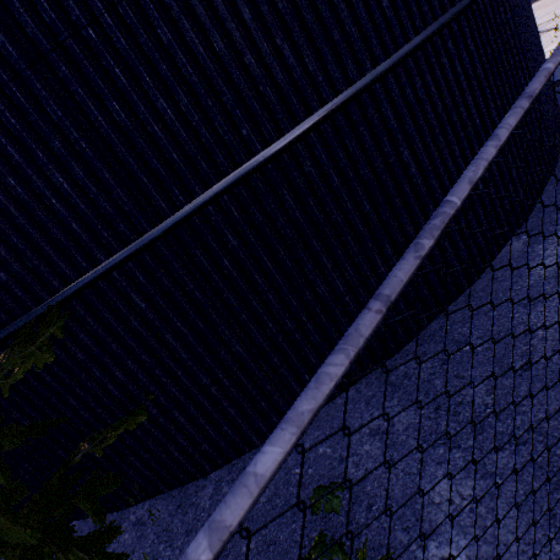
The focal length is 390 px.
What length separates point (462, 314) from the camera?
5141mm

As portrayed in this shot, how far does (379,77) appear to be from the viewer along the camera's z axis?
426 cm

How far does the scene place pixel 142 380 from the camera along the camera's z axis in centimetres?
432

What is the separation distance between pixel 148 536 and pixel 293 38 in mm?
5804

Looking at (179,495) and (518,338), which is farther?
(179,495)

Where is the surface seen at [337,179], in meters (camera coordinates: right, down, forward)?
(0.59, -1.07, 4.29)

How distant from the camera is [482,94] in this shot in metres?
5.23

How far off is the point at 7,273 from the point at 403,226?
4.33 m

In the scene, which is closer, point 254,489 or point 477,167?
point 254,489

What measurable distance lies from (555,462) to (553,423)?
1.20ft

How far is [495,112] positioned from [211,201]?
4.02 meters

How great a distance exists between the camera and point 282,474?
4473 millimetres

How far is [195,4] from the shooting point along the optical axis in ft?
11.0

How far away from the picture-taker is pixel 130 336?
13.5 feet

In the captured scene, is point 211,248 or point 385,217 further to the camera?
point 385,217

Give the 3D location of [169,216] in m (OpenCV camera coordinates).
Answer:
(-1.10, -0.63, 3.75)

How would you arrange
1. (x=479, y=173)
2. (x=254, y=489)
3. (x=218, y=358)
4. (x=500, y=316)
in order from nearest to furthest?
1. (x=254, y=489)
2. (x=479, y=173)
3. (x=218, y=358)
4. (x=500, y=316)

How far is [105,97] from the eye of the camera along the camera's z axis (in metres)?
3.30

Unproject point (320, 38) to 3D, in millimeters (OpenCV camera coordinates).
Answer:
(370, -2358, 3913)

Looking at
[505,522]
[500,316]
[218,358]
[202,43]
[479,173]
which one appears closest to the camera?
[479,173]

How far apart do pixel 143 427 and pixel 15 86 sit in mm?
3781

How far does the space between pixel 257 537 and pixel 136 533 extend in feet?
6.18

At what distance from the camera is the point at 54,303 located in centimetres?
376
